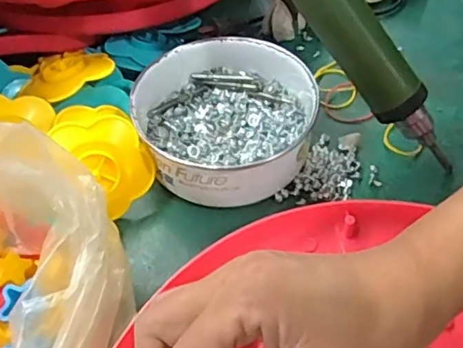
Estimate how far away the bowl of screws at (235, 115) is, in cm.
44.0
